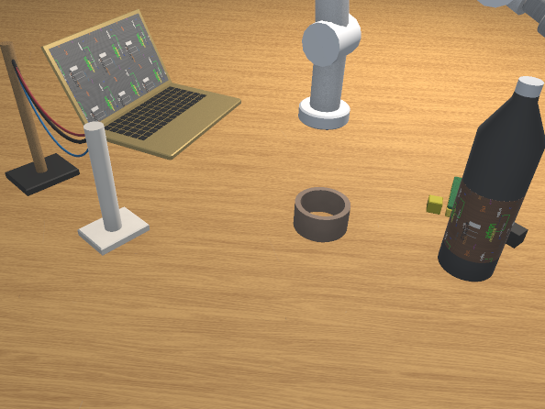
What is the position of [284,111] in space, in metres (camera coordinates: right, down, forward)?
(0.030, -0.230, 1.239)

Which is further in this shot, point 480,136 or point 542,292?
point 542,292

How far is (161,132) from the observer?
110.6cm

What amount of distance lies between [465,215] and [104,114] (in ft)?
2.629

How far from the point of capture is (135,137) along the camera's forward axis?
1.083 meters

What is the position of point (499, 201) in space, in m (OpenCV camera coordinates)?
(0.312, -0.004, 0.691)

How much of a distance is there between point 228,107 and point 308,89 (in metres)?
0.257

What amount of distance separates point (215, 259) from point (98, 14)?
1392mm

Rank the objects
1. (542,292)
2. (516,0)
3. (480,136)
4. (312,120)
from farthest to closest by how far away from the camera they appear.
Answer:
(312,120) → (516,0) → (542,292) → (480,136)

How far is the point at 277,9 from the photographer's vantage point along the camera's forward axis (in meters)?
1.952

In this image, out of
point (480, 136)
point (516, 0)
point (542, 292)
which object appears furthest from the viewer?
point (516, 0)

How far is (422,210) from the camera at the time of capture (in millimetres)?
928

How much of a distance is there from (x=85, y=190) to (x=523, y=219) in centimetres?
81.0

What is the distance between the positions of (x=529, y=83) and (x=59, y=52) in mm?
887

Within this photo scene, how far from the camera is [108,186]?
774 mm

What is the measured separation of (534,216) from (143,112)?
859mm

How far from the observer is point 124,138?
3.533 ft

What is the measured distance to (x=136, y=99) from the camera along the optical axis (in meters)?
1.214

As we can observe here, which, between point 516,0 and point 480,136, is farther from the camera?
point 516,0

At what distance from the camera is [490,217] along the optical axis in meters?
0.709

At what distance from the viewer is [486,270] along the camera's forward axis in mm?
770

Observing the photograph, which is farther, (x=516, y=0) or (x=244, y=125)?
(x=244, y=125)

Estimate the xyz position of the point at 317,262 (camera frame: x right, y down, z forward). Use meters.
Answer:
(0.073, 0.093, 0.804)
